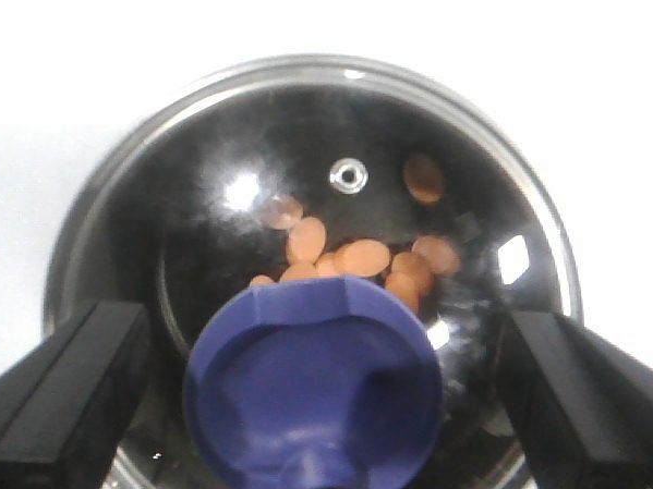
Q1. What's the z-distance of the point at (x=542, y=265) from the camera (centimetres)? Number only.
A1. 16.8

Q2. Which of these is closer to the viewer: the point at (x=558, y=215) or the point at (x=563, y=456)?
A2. point at (x=563, y=456)

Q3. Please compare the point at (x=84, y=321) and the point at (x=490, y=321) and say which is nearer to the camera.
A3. point at (x=84, y=321)

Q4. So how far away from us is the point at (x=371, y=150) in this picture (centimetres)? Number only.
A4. 23.5

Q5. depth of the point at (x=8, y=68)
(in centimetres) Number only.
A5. 23.9

